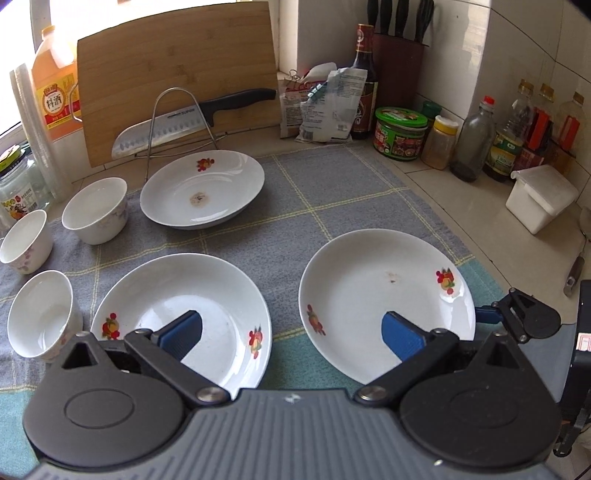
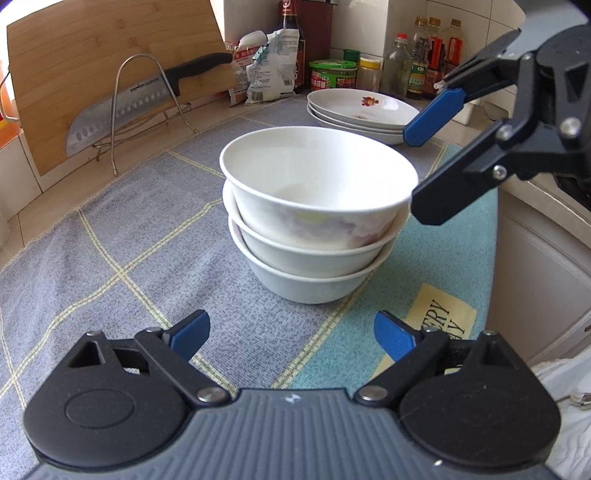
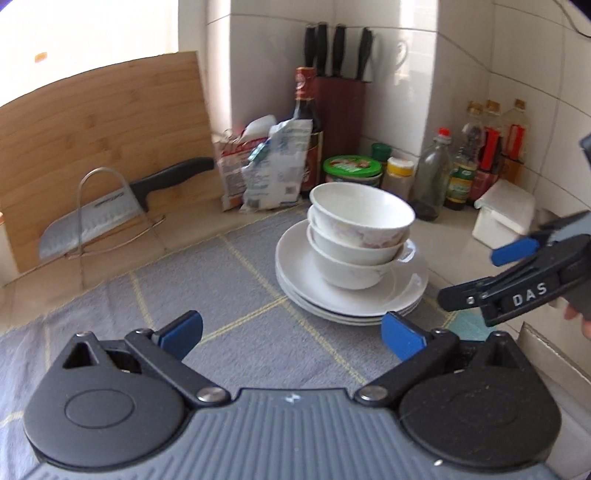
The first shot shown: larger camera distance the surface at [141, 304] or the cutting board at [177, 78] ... The cutting board at [177, 78]
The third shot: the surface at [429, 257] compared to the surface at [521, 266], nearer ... The surface at [521, 266]
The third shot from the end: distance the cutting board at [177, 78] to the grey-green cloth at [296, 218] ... 31.5 centimetres
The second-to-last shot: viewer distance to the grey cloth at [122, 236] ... 23.0 centimetres
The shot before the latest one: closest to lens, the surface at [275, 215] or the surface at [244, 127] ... The surface at [275, 215]
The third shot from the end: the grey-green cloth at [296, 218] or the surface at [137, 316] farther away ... The grey-green cloth at [296, 218]
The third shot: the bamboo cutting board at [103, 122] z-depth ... 28.9 centimetres
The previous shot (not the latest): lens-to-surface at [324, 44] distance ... 52.9 centimetres
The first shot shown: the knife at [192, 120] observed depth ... 40.0 centimetres
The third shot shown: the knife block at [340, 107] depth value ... 46.7 centimetres
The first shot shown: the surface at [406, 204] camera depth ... 39.2 centimetres
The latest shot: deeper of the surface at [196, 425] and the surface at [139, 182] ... The surface at [139, 182]
